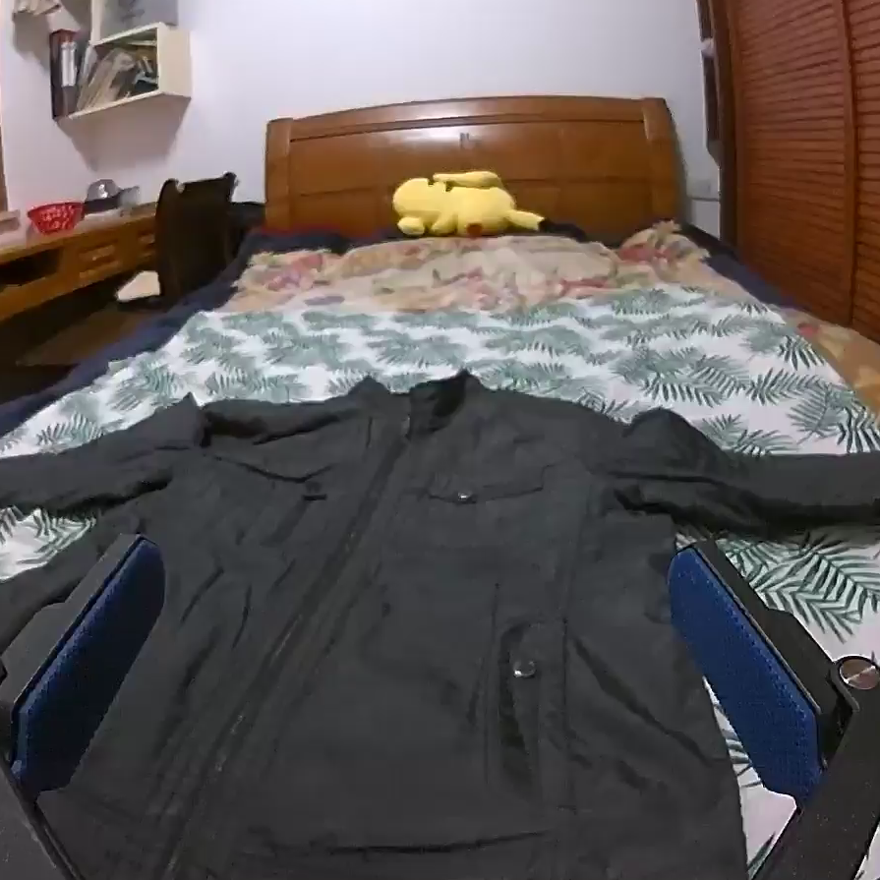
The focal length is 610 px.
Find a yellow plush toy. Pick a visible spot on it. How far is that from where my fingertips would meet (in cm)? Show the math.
Where the fingertips would meet: pixel (422, 533), depth ≈ 12.9 cm
Yellow plush toy: pixel (464, 205), depth ≈ 182.6 cm
Forward = object depth − fingertip depth = 182.6 − 12.9 = 169.7 cm
Right of the fingertips ≈ 14.4 cm
Down from the fingertips ≈ -53.6 cm
Total distance = √(forward² + right² + down²) = √(169.7² + 14.4² + (-53.6)²) = 178.5 cm
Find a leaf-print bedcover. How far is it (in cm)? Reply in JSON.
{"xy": [533, 343], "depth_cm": 98.0}
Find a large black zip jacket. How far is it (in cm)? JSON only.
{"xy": [395, 628], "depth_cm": 38.1}
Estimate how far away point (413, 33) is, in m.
1.957
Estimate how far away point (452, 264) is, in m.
1.673
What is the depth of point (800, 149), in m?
1.122
